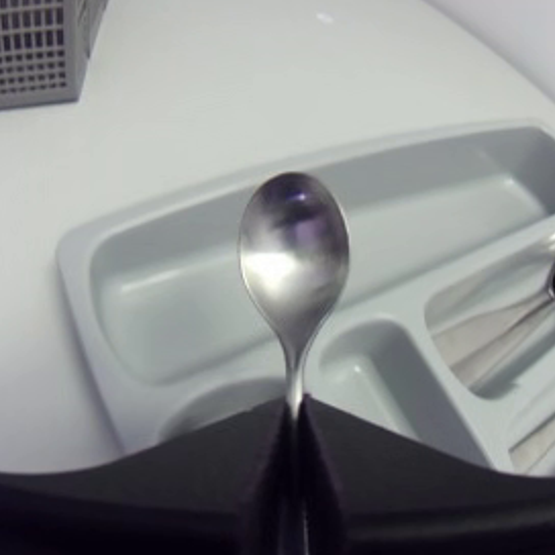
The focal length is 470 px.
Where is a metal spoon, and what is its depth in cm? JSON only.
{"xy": [292, 247], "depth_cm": 10.4}
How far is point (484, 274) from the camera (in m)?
0.220
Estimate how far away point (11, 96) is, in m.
0.250
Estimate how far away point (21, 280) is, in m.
0.200
